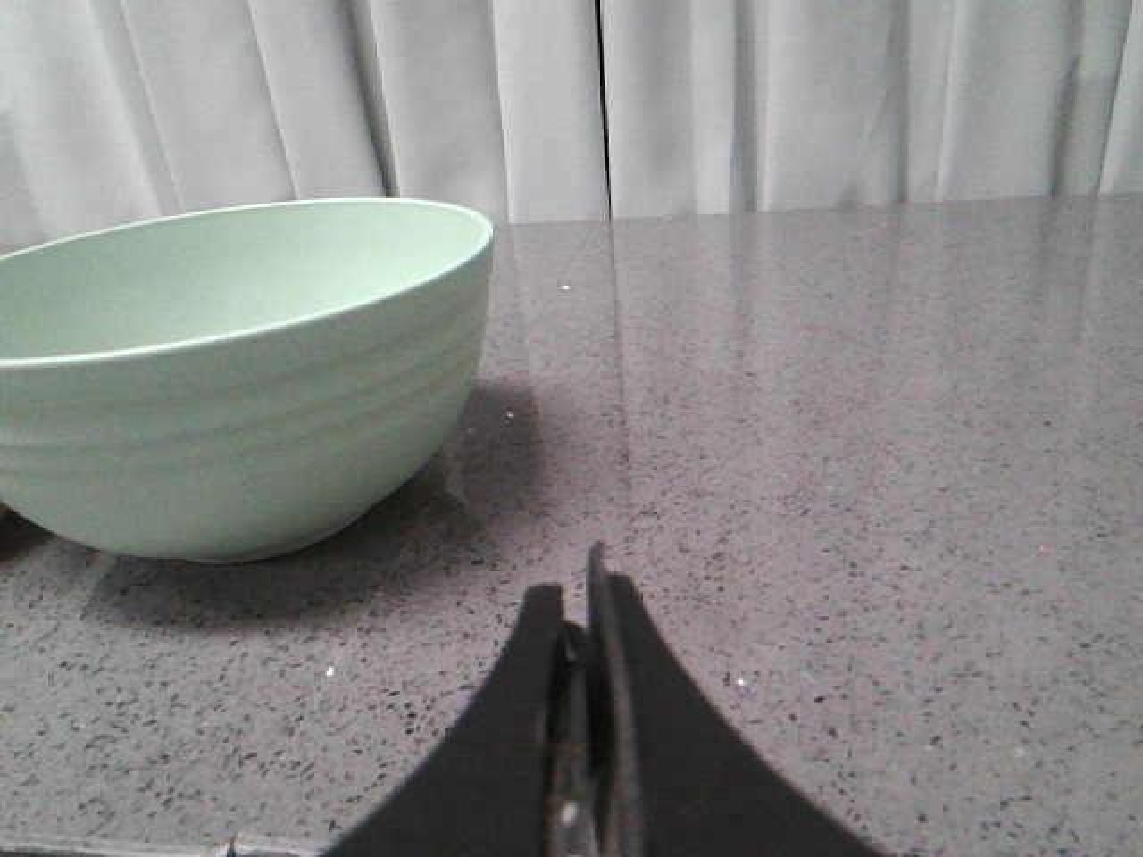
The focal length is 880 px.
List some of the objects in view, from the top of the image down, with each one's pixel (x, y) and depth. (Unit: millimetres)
1. white curtain: [113, 111]; 800 mm
2. light green bowl: [229, 384]; 229 mm

